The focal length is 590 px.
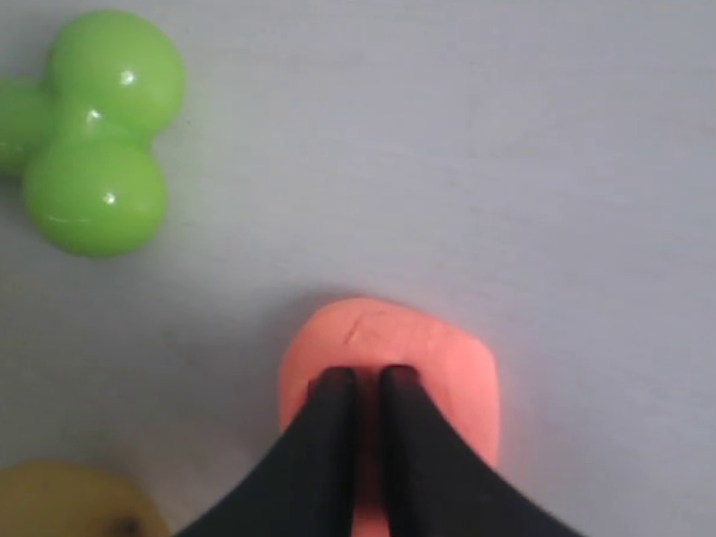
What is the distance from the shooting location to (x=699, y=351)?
118 mm

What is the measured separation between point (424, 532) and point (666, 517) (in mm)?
78

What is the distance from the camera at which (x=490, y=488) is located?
7.5 centimetres

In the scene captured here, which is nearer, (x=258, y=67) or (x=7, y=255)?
(x=258, y=67)

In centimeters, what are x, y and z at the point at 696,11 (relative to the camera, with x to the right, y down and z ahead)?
(7.0, -5.3, 12.0)

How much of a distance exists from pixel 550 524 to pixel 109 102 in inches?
4.83

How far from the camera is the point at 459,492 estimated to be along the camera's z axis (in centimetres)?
7.4

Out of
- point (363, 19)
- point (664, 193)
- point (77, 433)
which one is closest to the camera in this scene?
point (664, 193)

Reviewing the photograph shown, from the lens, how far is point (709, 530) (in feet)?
0.383

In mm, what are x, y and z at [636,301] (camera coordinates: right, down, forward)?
(57, 7, 122)

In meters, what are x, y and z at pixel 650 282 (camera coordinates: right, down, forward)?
(0.060, 0.003, 0.121)

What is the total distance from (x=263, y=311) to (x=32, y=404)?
0.245 ft

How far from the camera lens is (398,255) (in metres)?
0.137

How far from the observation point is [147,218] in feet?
0.460

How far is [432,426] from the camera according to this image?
92 millimetres

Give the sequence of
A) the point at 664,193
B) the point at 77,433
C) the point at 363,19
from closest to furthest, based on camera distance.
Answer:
the point at 664,193 → the point at 363,19 → the point at 77,433

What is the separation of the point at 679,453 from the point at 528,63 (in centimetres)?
8.7

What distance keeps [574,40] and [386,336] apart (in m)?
0.076

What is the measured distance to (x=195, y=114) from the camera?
0.154 metres

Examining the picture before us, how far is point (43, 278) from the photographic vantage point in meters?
0.167

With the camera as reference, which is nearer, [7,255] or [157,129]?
[157,129]

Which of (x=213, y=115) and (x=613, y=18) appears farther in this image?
(x=213, y=115)

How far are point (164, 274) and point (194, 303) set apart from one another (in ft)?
0.038
